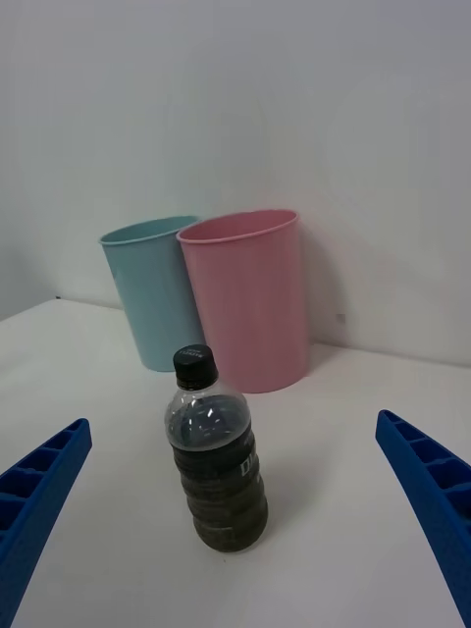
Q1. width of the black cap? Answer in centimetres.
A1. 3.0 cm

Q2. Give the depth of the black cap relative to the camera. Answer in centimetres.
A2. 27.8 cm

